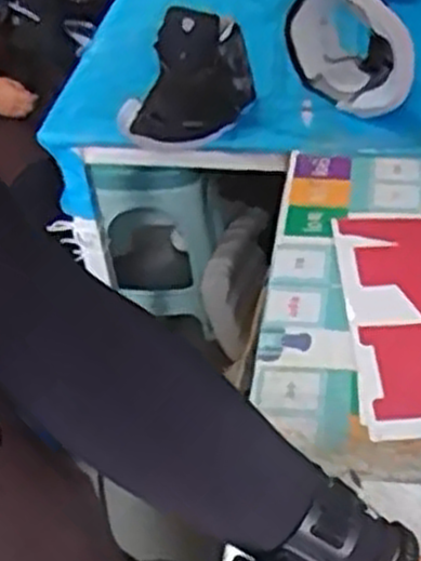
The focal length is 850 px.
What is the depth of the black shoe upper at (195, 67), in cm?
133.0
